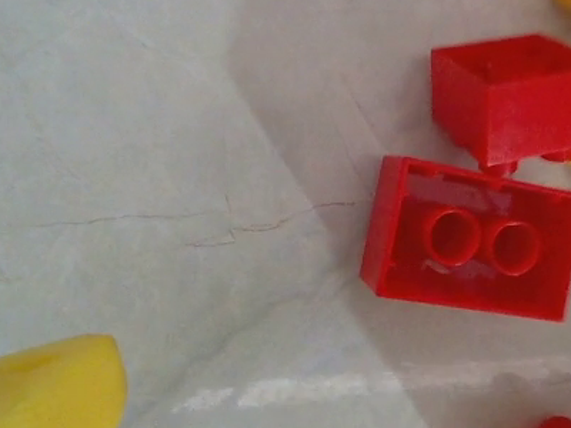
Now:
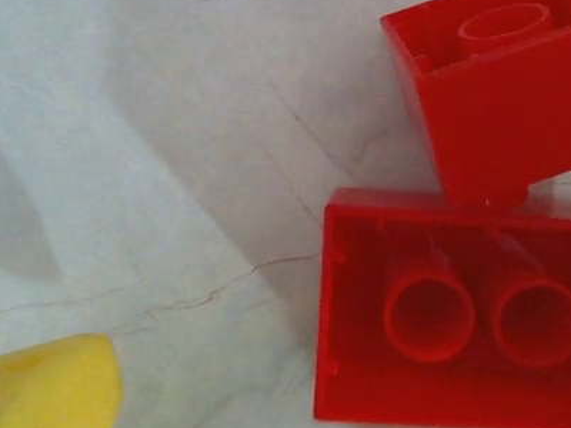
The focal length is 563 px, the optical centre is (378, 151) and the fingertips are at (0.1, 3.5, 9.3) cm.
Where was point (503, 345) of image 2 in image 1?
[492, 259]
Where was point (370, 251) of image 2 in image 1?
[414, 194]
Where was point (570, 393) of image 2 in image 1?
[523, 296]
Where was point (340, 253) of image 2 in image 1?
[406, 189]
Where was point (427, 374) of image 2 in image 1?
[438, 279]
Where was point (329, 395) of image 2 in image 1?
[388, 280]
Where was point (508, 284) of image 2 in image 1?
[500, 221]
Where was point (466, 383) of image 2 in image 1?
[462, 286]
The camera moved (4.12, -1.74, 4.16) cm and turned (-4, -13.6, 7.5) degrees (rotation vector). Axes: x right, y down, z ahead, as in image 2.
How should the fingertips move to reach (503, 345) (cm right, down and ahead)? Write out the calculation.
In image 1: (492, 259)
Lens distortion: small
Corrected for the turn = (492, 259) rotated by (4, 13.6, -7.5) degrees = (651, 200)
Shift in x = 651 − 503 = 148 px
Pixels from centre = 651 − 378 = 273 px
Depth = (focal length × move right − pixels from centre × move ahead) / shift = (563 × 4.12 − 273 × 4.16) / 148 = (2319.56 − 1135.68) / 148 = 1183.88 / 148 = 8.0 cm
Right of the camera = (x − centre x) × depth / focal length = (503 − 378) × 8.0 / 563 = 1.8 cm
Down from the camera = (y − centre y) × depth / focal length = (345 − 151) × 8.0 / 563 = 2.8 cm
From the fingertips = (right, down, depth) − fingertips = (1.8, 2.8, 8.0) − (0.1, 3.5, 9.3) = (1.7, -0.7, -1.3) cm
Would the fingertips close on that exact spot? maybe
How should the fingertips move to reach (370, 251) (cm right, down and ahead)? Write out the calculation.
In image 1: (414, 194)
Lens distortion: small
Corrected for the turn = (414, 194) rotated by (4, 13.6, -7.5) degrees = (555, 141)
Shift in x = 555 − 370 = 185 px
Pixels from centre = 555 − 378 = 177 px
Depth = (focal length × move right − pixels from centre × move ahead) / shift = (563 × 4.12 − 177 × 4.16) / 185 = (2319.56 − 736.32) / 185 = 1583.24 / 185 = 8.6 cm
Right of the camera = (x − centre x) × depth / focal length = (370 − 378) × 8.6 / 563 = -0.1 cm
Down from the camera = (y − centre y) × depth / focal length = (251 − 151) × 8.6 / 563 = 1.5 cm
From the fingertips = (right, down, depth) − fingertips = (-0.1, 1.5, 8.6) − (0.1, 3.5, 9.3) = (-0.2, -2.0, -0.7) cm
Would the fingertips close on that exact spot? no
